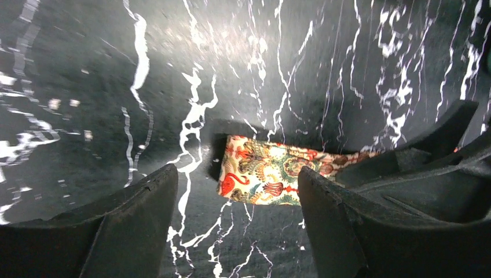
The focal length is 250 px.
How far do I shift left or right to line up with the cloth at x=261, y=164? Answer: right by 17 millimetres
How far forward of the tool tip is the cloth at x=261, y=164, along the tool axis? Answer: around 21 millimetres
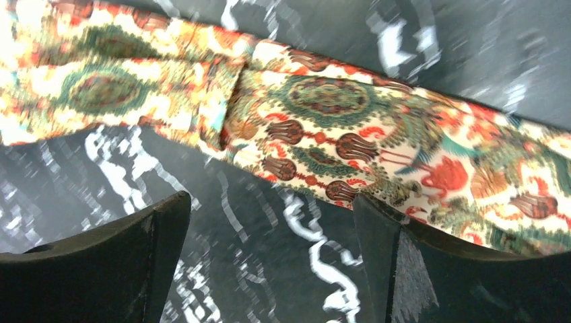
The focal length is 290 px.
How far do I shift left or right to line up with the cloth at x=339, y=132? Answer: right by 32 millimetres
How far forward of the tool tip is the cloth at x=339, y=132, along the tool axis? Answer: around 12 millimetres
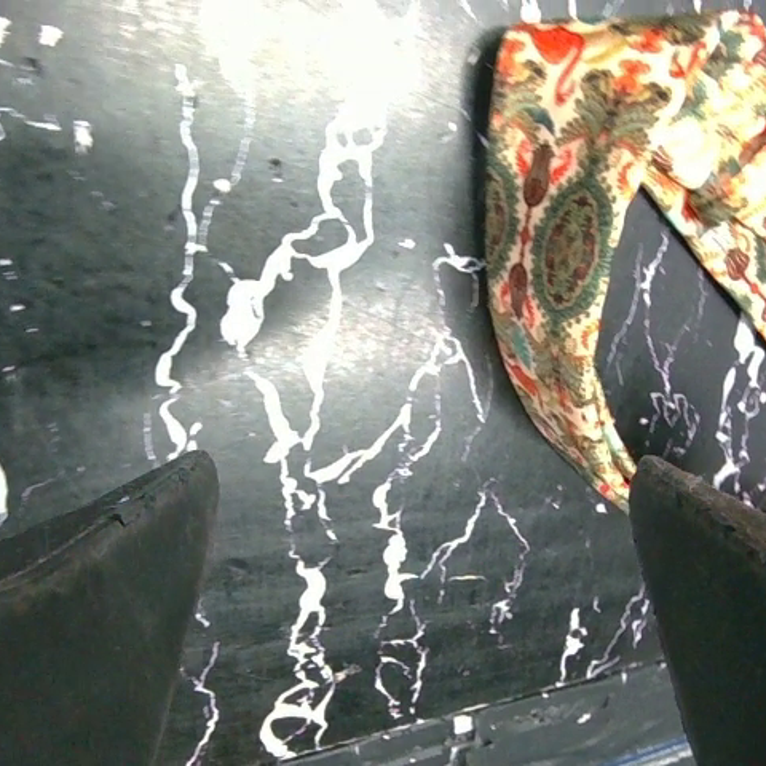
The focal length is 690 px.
How far do I shift left or right to line up with the cloth at x=650, y=104? Answer: right by 64 millimetres
How far forward of the tool tip is the cloth at x=650, y=104, along the tool axis? Answer: around 106 millimetres
